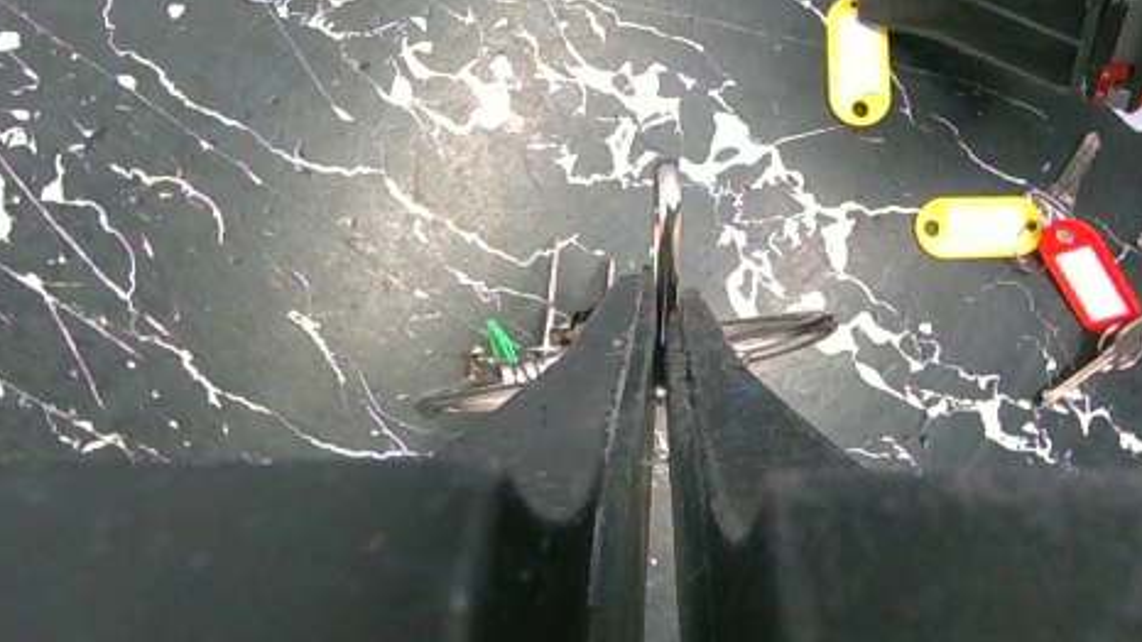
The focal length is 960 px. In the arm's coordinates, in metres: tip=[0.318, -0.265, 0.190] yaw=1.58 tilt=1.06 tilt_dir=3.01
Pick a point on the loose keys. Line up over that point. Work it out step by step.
Loose keys: pixel (1089, 275)
Going straight down, the gripper lands at: (535, 327)
Gap right in the image: about 0.195 m
Gap up in the image: about 0.020 m
Image right, in the arm's axes = (cos(yaw), sin(yaw)) = (cos(1.58), sin(1.58)) = (-0.009, 1.000)
Image up, in the arm's axes = (-sin(yaw), cos(yaw)) = (-1.000, -0.009)
Move = gap right * image right + gap up * image up = 0.195 * (-0.009, 1.000) + 0.020 * (-1.000, -0.009) = (-0.022, 0.195) m
Target = tip + move = (0.318, -0.265) + (-0.022, 0.195) = (0.296, -0.070) m
Length of the move = sqrt((-0.022)^2 + 0.195^2) = 0.196 m
Already lined up (within 0.02 m)? 0.196 >= 0.02, so no
